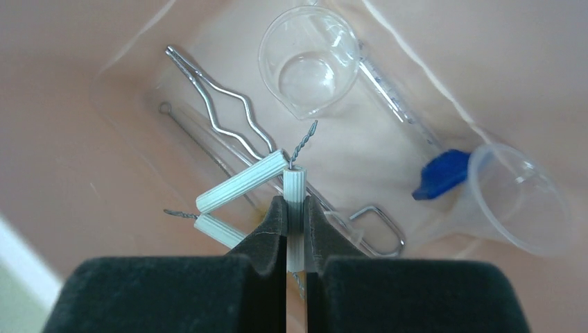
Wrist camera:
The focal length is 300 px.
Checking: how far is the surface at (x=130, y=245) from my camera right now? The surface at (x=130, y=245) lies at roughly 13.9 cm from the camera.
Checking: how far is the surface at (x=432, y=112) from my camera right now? The surface at (x=432, y=112) lies at roughly 21.7 cm from the camera.
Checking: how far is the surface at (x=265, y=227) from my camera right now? The surface at (x=265, y=227) lies at roughly 10.1 cm from the camera.
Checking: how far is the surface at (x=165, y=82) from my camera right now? The surface at (x=165, y=82) lies at roughly 23.4 cm from the camera.
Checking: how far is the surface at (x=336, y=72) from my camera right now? The surface at (x=336, y=72) lies at roughly 23.2 cm from the camera.
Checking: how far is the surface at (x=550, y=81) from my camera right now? The surface at (x=550, y=81) lies at roughly 21.7 cm from the camera.
